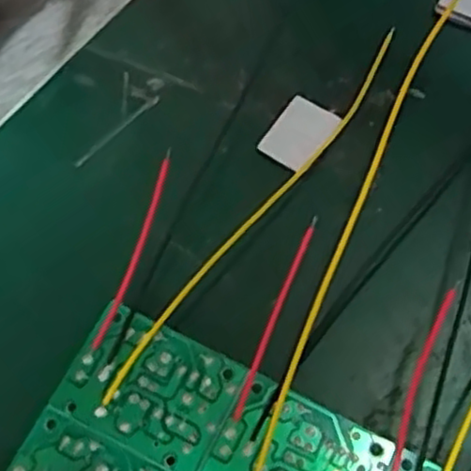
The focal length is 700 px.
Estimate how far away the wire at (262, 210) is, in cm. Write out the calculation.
Opposite edges: (380, 61), (102, 405)
Physical span ≈ 11.0 cm
Span in the image = √((380 - 102)² + (405 - 61)²) = 442 px
Depth = focal length · physical span / span in the image = 700 · 11.0 / 442 = 17.4 cm
